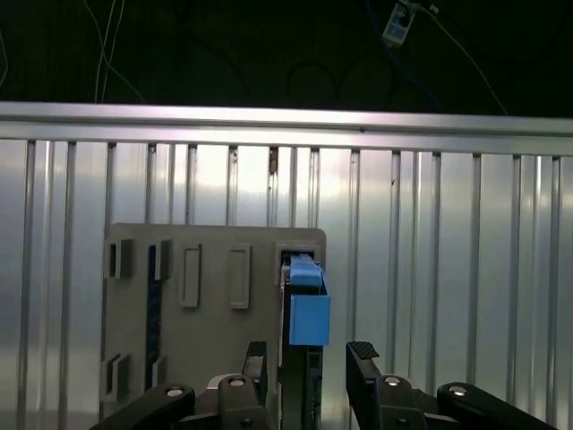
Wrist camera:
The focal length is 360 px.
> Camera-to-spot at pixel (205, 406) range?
111 millimeters
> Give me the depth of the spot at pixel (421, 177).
349 millimeters
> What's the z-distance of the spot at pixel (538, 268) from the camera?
348 millimeters
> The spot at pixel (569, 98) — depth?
1192 millimeters
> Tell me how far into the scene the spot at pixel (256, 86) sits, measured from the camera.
1188 millimeters
